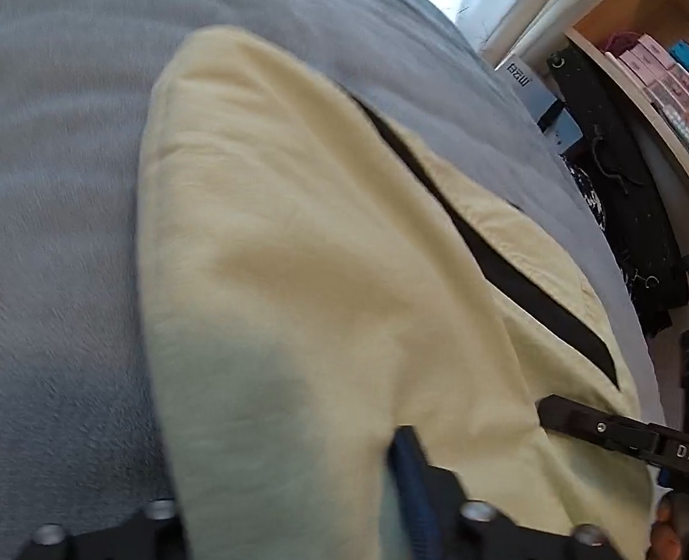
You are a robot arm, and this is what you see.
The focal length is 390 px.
Question: How far off is the spot at (536, 54) from whoever took this picture?
[A] 0.65 m
[B] 0.99 m
Answer: B

Question: How far off is the spot at (527, 269) from whoever took this picture?
[A] 0.50 m
[B] 0.23 m
Answer: B

Question: How far off is the spot at (264, 325) from whoever took this picture?
[A] 0.05 m
[B] 0.10 m
Answer: B

